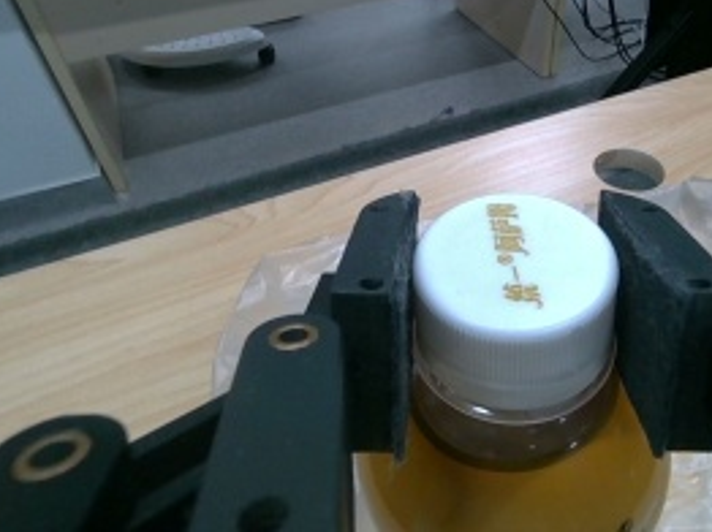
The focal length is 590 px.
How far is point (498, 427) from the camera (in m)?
0.08
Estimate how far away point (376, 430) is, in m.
0.08
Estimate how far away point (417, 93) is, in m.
1.64
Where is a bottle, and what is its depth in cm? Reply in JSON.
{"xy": [528, 457], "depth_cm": 8.5}
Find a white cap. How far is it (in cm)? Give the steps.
Location: (514, 261)
Endpoints: (417, 302), (612, 302)
Apparent size = 612 - 417 = 195 px
Actual size: about 2.8 cm
Distance from the camera = focal length * actual size / apparent size = 590 * 2.8 / 195 = 8.5 cm
